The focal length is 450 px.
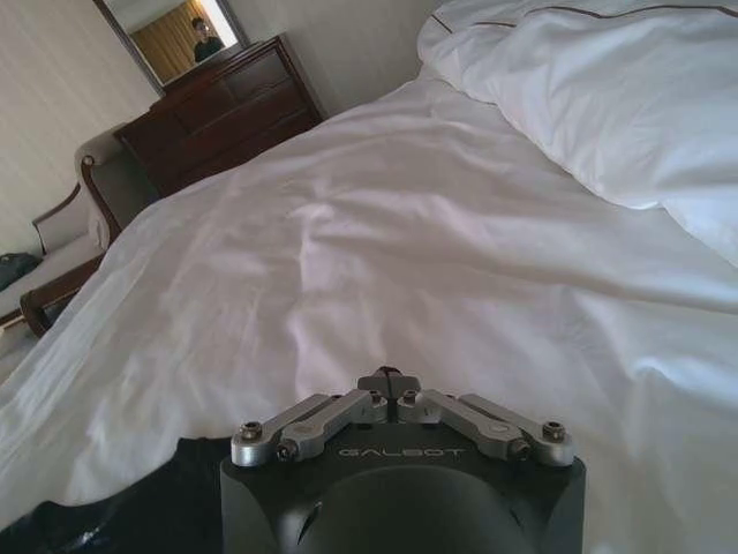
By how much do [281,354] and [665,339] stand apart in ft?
1.124

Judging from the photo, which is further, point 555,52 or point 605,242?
point 555,52

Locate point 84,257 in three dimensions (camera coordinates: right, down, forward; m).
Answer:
(-1.754, -0.145, 2.829)

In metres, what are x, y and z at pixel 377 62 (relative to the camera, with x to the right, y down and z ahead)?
(0.099, -1.474, 3.040)

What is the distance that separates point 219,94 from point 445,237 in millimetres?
2551

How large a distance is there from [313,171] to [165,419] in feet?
2.014

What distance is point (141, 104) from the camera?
305.8 centimetres

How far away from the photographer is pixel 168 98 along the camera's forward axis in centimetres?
264.9

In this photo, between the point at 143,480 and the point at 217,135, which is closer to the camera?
the point at 143,480

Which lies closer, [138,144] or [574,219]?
[574,219]

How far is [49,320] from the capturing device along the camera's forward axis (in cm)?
159.7

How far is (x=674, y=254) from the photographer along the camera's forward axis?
334 millimetres

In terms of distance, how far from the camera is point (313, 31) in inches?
114.99

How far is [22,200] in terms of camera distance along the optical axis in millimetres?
3323

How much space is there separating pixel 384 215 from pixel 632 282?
326 millimetres

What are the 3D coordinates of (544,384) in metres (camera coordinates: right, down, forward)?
(0.128, 0.073, 0.316)

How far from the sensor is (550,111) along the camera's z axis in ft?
1.671

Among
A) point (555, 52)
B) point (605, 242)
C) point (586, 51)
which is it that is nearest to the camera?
point (605, 242)

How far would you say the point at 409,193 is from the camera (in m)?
0.605

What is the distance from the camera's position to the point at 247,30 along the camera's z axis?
2.889m

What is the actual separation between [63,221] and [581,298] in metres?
3.839

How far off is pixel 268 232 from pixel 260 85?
2.164m

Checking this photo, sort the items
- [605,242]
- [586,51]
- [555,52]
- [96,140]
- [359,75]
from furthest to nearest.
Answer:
[359,75] > [96,140] > [555,52] > [586,51] > [605,242]
